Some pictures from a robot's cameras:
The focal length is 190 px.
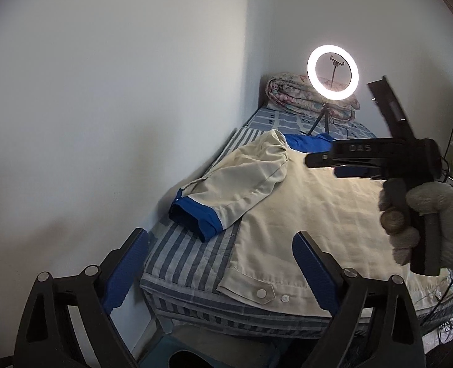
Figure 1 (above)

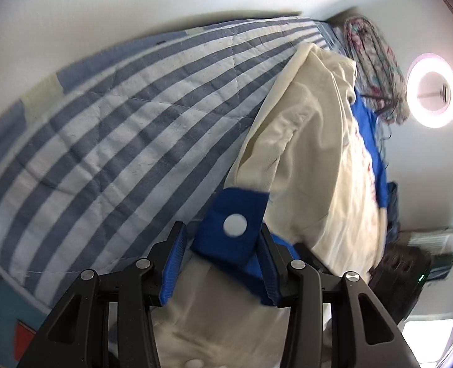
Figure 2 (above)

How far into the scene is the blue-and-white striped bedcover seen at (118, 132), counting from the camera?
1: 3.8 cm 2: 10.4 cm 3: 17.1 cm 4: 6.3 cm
2: 10.4 cm
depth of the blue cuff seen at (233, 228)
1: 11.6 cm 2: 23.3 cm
1: 11.6 cm
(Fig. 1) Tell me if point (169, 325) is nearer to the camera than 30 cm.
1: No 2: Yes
1: No
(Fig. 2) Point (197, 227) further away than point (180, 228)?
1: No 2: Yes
2: Yes
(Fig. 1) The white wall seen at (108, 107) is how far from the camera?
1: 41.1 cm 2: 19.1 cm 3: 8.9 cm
2: 19.1 cm
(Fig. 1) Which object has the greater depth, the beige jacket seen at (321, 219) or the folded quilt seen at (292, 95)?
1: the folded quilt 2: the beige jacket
1: the folded quilt
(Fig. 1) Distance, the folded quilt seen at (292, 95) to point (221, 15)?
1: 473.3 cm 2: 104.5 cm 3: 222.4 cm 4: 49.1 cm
2: 104.5 cm
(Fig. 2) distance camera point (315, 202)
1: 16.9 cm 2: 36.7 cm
1: 16.9 cm
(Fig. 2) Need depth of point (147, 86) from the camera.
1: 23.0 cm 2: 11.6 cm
2: 11.6 cm
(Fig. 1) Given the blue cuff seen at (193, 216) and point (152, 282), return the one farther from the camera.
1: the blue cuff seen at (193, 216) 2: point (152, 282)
1: the blue cuff seen at (193, 216)
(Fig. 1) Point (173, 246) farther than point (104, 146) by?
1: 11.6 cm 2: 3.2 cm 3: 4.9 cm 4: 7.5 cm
1: 11.6 cm
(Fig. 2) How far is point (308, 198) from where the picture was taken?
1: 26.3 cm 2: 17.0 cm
2: 17.0 cm
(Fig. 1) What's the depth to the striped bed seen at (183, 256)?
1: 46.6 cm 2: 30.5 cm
2: 30.5 cm
